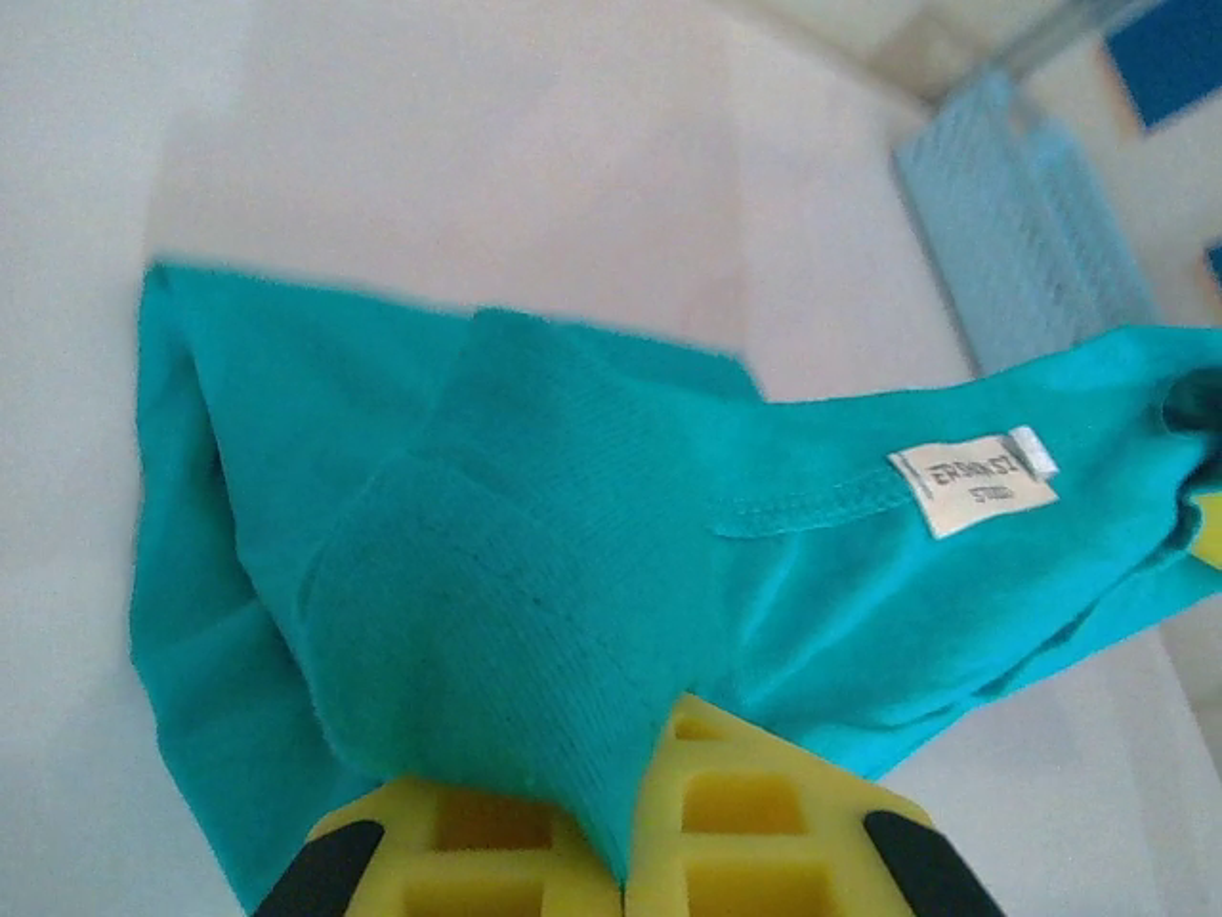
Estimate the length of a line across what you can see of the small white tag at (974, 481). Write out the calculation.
Physical span ≈ 1.5 cm
Endpoints: (962, 443), (986, 517)
Span in the image = √((986 − 962)² + (517 − 443)²) = 78 px
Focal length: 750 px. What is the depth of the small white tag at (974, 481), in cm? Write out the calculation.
Distance = focal length × physical span ÷ span in the image = 750 × 1.5 ÷ 78 = 14.4 cm
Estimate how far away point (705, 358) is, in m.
0.346
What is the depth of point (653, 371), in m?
0.319
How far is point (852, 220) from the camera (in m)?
0.502
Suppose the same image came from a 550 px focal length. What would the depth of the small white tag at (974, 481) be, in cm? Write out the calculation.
Distance = focal length × physical span ÷ span in the image = 550 × 1.5 ÷ 78 = 10.6 cm
